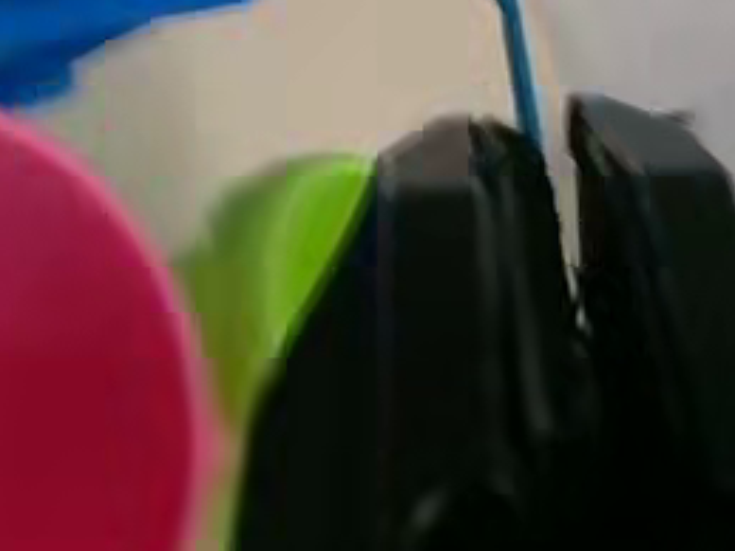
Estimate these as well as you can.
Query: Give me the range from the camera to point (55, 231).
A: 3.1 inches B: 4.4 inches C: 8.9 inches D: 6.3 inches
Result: C
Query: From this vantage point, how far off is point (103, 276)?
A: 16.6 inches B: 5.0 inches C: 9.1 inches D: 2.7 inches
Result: C
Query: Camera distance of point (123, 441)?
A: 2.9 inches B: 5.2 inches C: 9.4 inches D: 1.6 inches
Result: C
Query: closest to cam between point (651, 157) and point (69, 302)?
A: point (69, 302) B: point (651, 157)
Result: B
